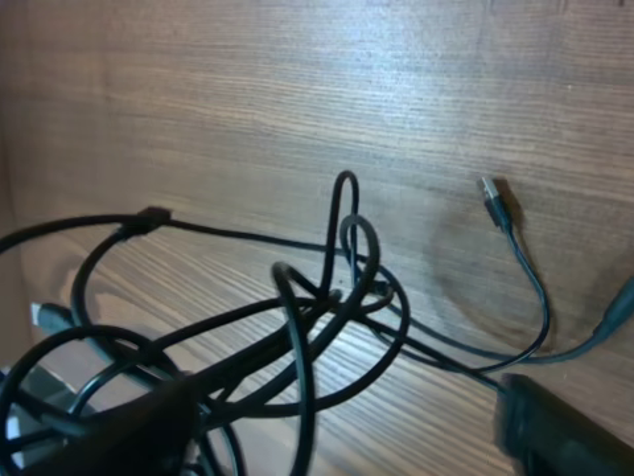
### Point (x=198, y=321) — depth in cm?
39.7

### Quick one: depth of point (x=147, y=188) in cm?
43.3

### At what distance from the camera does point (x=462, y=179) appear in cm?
24.2

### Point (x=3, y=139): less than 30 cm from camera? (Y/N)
N.

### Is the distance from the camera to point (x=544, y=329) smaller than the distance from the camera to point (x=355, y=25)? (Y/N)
Y.

